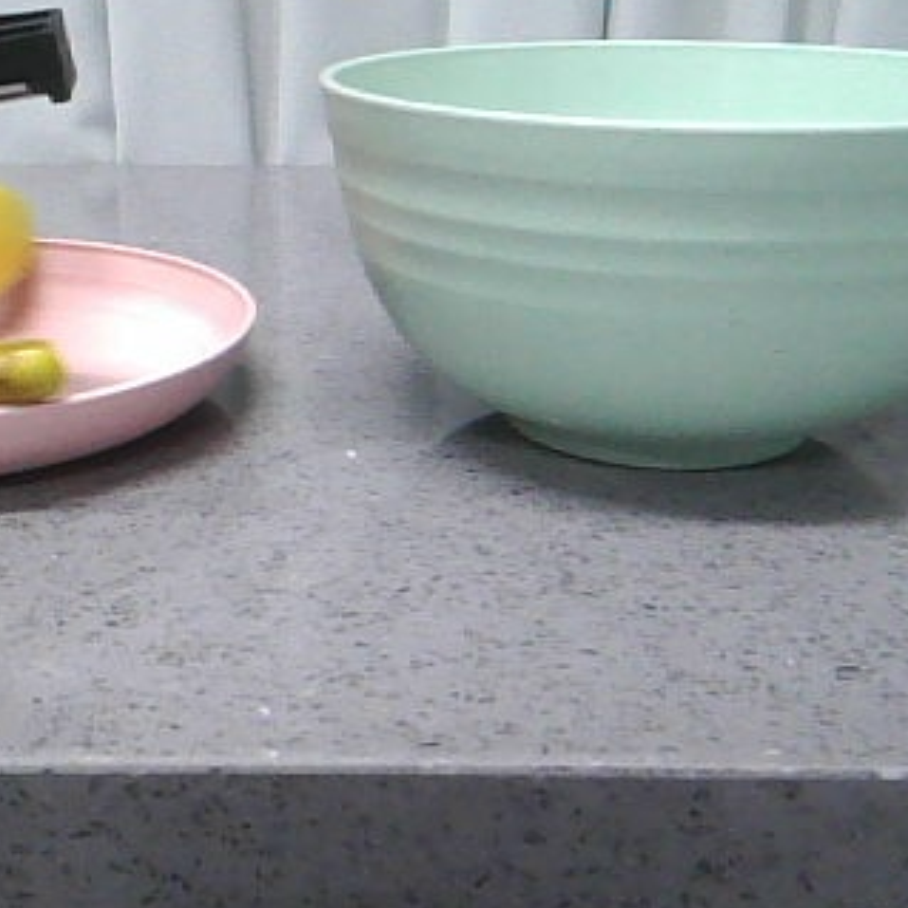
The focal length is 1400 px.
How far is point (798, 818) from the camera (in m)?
0.253
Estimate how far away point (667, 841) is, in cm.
25.5
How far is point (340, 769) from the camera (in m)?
0.251
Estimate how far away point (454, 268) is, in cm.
33.5
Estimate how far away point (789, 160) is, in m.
0.291
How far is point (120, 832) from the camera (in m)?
0.255
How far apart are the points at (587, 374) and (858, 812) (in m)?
0.124
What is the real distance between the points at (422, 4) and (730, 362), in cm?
57.4
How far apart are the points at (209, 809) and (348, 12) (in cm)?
65.6
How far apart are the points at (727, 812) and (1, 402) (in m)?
0.190
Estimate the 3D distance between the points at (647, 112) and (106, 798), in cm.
32.9
